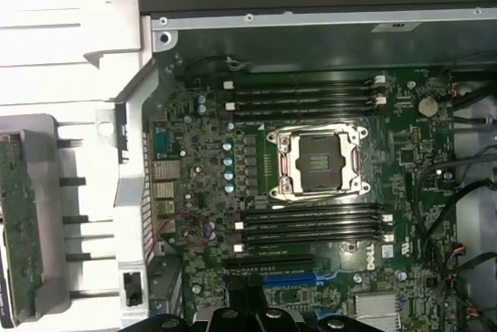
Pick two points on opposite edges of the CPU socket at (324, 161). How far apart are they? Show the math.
Actual size ≈ 8.2 cm
Edge pixels: (278, 164), (359, 160)
Size in pixels = √((359 − 278)² + (164 − 160)²) = 81 px
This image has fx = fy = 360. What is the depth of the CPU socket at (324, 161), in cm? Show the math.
Distance = focal length × actual size ÷ size in pixels = 360 × 8.2 ÷ 81 = 36.4 cm
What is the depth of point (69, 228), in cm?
37.5
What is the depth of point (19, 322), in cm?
30.7
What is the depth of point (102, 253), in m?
0.377
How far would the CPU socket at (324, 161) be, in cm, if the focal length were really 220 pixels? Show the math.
Distance = focal length × actual size ÷ size in pixels = 220 × 8.2 ÷ 81 = 22.3 cm
